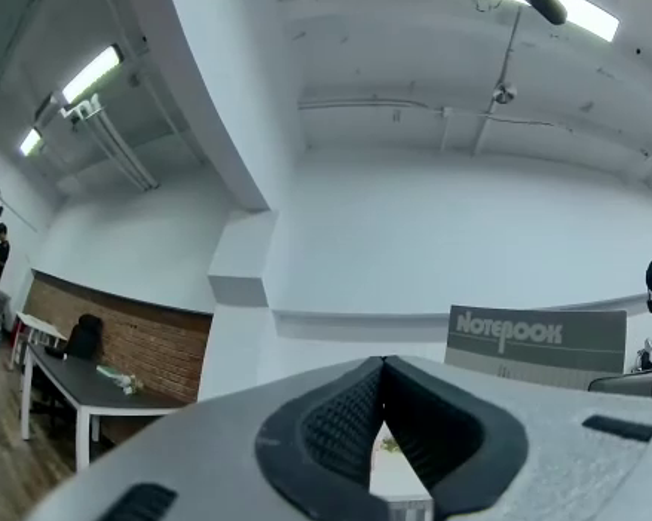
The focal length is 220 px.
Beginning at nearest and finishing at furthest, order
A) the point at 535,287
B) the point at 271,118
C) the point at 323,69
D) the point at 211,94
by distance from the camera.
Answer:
the point at 211,94 < the point at 535,287 < the point at 271,118 < the point at 323,69

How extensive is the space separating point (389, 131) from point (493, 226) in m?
1.315

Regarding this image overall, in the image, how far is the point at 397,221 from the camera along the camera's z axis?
1579 millimetres

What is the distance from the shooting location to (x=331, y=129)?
201.7 centimetres

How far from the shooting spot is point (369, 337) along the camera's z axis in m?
1.395

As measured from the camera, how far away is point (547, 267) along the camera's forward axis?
1121mm

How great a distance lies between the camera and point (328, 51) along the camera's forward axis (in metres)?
1.522

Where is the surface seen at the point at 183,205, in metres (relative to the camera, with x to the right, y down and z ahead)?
(-1.564, -0.564, 2.294)

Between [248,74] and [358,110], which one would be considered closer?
[248,74]

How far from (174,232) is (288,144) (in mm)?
1412

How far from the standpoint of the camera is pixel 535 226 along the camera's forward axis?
1.286 m

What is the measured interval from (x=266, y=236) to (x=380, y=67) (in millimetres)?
1760

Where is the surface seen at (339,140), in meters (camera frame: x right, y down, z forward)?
(0.099, -1.220, 2.103)

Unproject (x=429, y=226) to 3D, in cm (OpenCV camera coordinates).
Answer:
(75.3, -24.9, 150.0)

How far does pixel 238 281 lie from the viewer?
1.432m

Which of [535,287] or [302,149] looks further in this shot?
[302,149]

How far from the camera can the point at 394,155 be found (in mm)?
1949

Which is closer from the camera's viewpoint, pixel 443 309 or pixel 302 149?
pixel 443 309

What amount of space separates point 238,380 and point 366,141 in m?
2.262

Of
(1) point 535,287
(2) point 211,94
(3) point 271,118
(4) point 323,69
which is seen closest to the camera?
(2) point 211,94

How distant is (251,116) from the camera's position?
1.250 metres

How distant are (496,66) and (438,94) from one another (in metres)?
0.608

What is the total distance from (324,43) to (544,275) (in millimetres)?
2586
